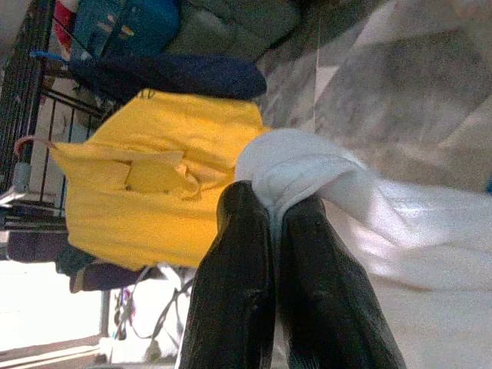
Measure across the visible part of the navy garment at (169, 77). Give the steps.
True size ≈ 38.7 cm
Opposite edges: (77, 80), (262, 75)
Size in the image = sqrt((262 - 77)^2 + (80 - 75)^2) = 185 px
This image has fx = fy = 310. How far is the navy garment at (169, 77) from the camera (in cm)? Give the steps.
Distance from the camera = focal length * true size / size in the image = 310 * 38.7 / 185 = 64.8 cm
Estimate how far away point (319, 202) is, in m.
0.078
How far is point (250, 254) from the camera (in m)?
0.063
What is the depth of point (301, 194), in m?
0.079
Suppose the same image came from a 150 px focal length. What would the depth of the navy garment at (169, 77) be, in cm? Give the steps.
Distance from the camera = focal length * true size / size in the image = 150 * 38.7 / 185 = 31.4 cm
